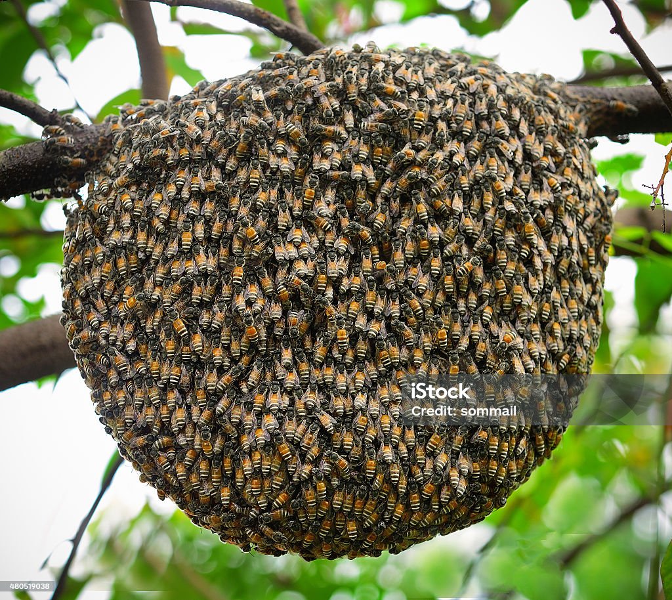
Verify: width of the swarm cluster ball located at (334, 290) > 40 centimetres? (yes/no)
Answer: No
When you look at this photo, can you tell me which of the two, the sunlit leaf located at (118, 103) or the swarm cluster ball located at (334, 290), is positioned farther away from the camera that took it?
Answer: The sunlit leaf
